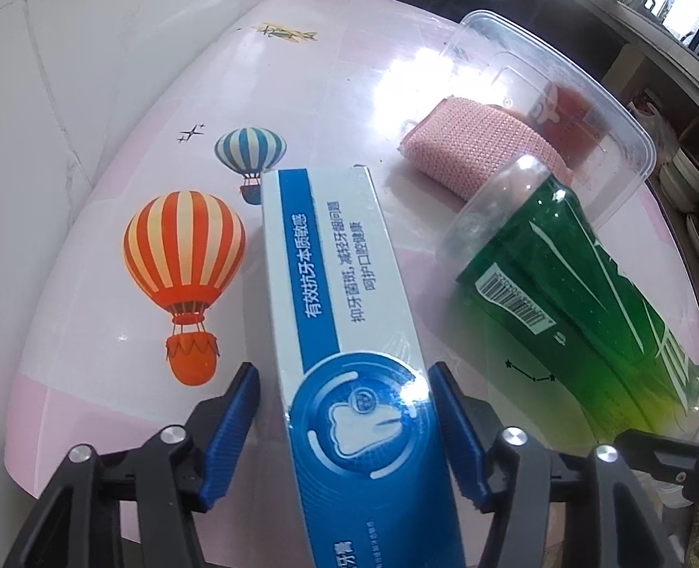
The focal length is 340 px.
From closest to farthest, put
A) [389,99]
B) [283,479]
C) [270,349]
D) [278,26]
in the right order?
[283,479] → [270,349] → [389,99] → [278,26]

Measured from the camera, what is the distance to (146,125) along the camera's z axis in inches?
6.90

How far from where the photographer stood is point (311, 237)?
0.378ft

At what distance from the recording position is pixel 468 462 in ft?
0.239

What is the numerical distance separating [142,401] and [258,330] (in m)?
0.058

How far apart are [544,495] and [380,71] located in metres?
0.316

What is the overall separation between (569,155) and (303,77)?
0.220m

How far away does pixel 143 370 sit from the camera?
0.114 metres

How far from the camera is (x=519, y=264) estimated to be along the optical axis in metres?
0.118

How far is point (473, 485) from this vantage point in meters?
0.065

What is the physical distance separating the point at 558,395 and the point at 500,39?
24.1 cm

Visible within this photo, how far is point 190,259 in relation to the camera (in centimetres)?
14.0

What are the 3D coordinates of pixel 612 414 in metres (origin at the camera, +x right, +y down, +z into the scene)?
(0.134, 0.065, 0.122)

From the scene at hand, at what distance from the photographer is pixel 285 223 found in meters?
0.118

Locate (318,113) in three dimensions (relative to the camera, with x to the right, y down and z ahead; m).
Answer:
(-0.021, -0.117, 0.209)

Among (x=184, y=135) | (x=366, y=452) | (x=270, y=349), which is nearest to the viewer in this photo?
(x=366, y=452)

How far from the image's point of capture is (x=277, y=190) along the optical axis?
0.410ft

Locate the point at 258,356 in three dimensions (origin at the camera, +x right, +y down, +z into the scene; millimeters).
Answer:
(-36, 29, 129)

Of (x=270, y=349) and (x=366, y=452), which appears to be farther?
(x=270, y=349)

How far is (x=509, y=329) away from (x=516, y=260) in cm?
4.3

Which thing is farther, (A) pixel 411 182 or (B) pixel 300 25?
(B) pixel 300 25

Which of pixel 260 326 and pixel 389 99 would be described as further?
pixel 389 99

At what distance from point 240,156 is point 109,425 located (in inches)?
6.07
